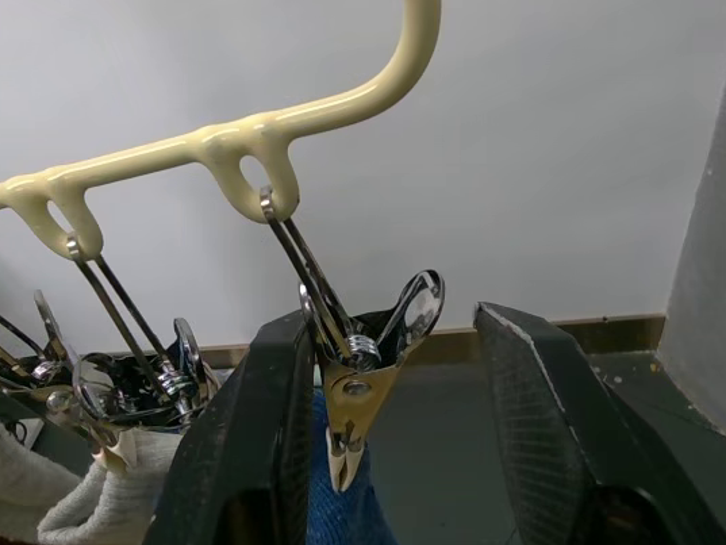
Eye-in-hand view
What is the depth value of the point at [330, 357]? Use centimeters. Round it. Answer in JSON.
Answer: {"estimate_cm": 10}
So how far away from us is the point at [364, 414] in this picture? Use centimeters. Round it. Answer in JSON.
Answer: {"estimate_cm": 12}
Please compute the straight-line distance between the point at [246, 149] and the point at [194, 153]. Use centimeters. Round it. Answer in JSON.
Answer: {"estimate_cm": 1}
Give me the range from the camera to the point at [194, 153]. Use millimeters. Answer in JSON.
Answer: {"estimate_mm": 95}
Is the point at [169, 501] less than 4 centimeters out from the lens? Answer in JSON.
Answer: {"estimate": false}
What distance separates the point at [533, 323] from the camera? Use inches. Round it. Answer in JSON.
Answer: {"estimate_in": 3}
